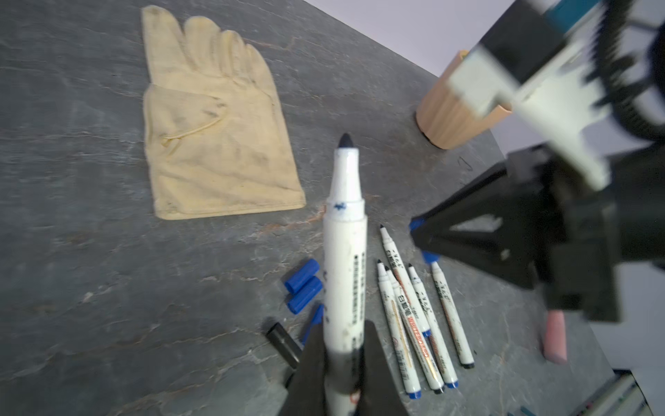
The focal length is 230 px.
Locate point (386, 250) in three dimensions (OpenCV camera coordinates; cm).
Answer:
(6.0, 5.2, 28.7)

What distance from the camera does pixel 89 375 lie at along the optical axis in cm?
13.9

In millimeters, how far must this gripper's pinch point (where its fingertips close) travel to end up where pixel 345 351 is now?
28

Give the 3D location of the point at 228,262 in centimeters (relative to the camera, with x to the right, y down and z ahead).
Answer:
(-9.4, 4.6, 20.0)

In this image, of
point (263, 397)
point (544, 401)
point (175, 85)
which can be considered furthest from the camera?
point (544, 401)

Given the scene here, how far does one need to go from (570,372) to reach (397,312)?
0.370 m

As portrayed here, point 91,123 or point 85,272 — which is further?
point 91,123

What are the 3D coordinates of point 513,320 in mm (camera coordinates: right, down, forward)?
(273, 167, 362)

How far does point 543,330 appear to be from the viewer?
390 millimetres

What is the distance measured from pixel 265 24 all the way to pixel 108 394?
1.426ft

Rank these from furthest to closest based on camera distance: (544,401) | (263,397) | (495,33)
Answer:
1. (544,401)
2. (495,33)
3. (263,397)

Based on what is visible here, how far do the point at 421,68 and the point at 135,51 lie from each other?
1.991 ft

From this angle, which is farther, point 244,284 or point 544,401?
point 544,401

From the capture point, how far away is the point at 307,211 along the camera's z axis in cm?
26.1

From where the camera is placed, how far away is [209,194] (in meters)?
0.210

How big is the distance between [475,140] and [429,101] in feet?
0.778

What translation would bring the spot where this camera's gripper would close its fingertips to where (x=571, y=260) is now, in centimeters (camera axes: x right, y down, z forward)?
(11.6, -2.5, 2.1)

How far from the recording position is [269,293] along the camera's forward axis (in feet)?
0.677

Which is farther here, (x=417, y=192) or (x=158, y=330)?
(x=417, y=192)

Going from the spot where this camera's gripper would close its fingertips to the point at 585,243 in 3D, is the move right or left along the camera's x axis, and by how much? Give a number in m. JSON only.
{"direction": "right", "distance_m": 0.116}

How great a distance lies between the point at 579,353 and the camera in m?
0.416

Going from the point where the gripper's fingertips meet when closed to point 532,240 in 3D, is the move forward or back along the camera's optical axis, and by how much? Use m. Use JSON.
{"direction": "forward", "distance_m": 0.041}

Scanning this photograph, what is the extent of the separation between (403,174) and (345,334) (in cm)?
33.8

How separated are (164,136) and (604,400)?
0.731 metres

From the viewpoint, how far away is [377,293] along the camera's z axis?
262 millimetres

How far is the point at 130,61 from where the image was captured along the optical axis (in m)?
0.233

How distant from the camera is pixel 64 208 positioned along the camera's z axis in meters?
0.164
